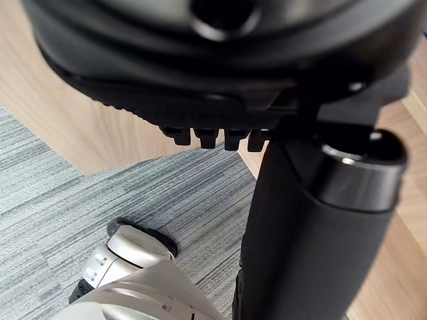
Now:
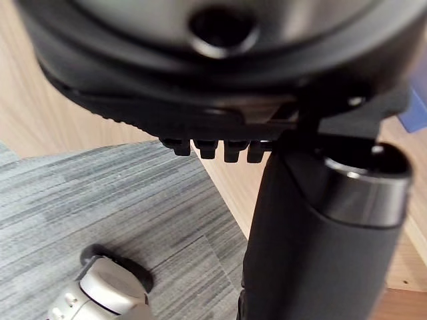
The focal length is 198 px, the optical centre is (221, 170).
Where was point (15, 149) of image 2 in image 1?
[83, 169]
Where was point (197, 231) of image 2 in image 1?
hidden
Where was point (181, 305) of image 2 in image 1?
hidden
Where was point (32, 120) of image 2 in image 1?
[102, 144]
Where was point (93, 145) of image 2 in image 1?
[148, 157]
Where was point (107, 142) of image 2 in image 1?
[160, 153]
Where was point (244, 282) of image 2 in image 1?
on the gripper
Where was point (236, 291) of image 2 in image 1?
hidden
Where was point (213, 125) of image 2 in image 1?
on the gripper
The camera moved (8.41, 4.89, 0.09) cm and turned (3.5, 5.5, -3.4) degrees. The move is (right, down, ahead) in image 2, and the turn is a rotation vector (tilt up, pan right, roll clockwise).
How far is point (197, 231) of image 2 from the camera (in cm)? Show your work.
Same point in image 1: hidden, so can't triangulate
Depth by eye ~ 60.0 cm
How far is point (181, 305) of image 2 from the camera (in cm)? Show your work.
Same point in image 1: hidden, so can't triangulate
Depth by eye ~ 52.9 cm
